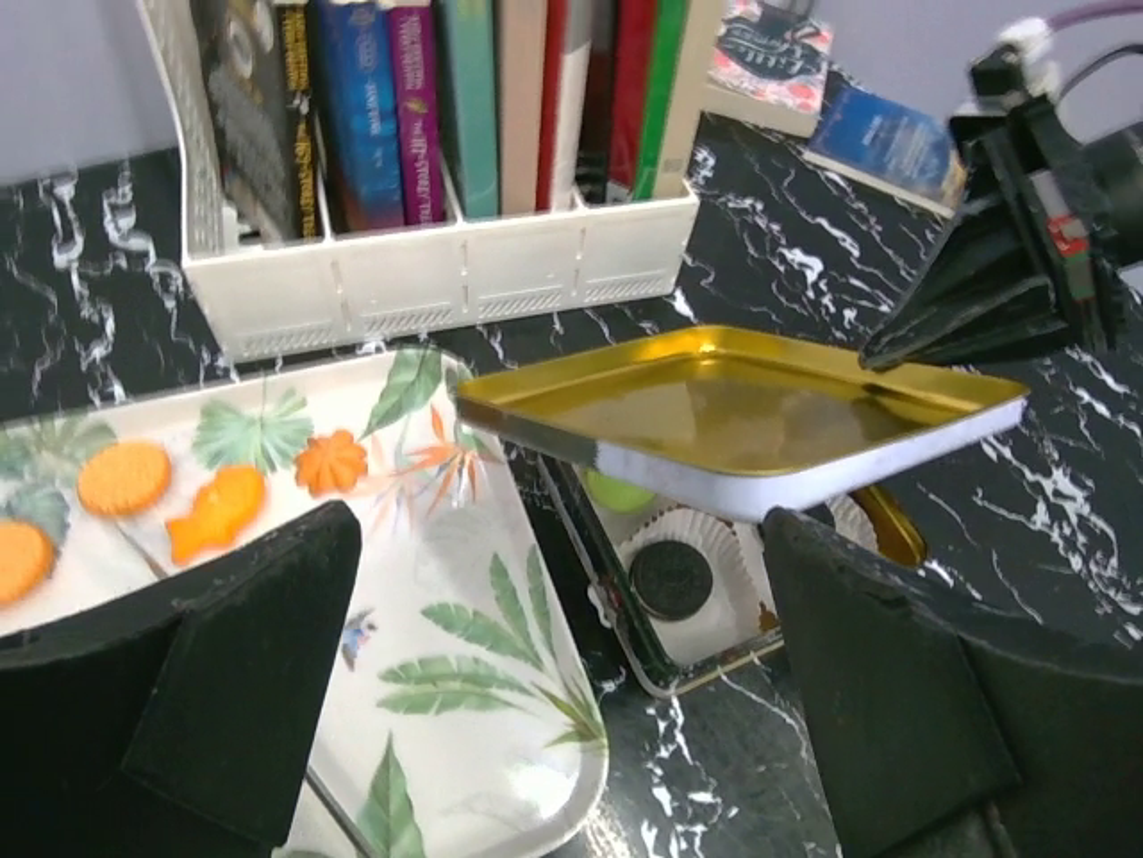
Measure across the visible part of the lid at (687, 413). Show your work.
Physical size ~ 18.0 cm
Edge pixels: (485, 375), (927, 460)
Apparent size = sqrt((927 - 485)**2 + (460 - 375)**2) = 450 px
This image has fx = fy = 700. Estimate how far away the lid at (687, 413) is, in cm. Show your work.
Distance from the camera = focal length * physical size / apparent size = 700 * 18.0 / 450 = 28.0 cm
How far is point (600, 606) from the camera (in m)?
0.399
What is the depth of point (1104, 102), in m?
0.620
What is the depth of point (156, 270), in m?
0.501
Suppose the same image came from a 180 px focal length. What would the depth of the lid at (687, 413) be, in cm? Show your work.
Distance from the camera = focal length * physical size / apparent size = 180 * 18.0 / 450 = 7.2 cm
